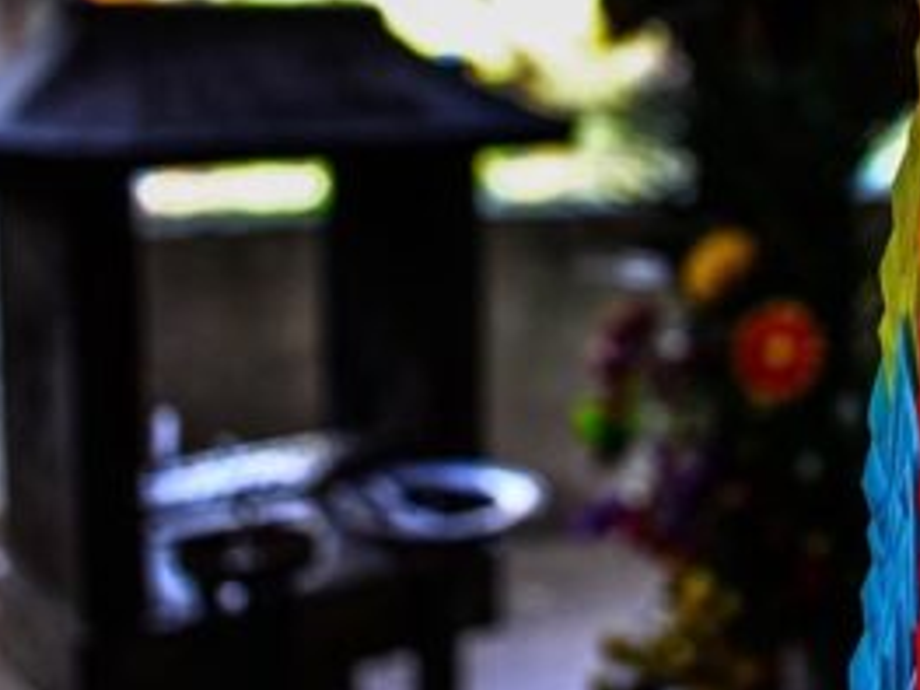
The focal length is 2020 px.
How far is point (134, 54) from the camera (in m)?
1.93
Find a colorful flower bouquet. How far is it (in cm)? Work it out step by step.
Position in the image: (725, 446)
Edges: (697, 239), (753, 656)
Size in the image = √((753 − 697)² + (656 − 239)²) = 421 px
True size ≈ 36.0 cm
Distance = focal length × true size ÷ size in the image = 2020 × 36.0 ÷ 421 = 172.7 cm
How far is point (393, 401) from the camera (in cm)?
227.0
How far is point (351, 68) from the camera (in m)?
2.04
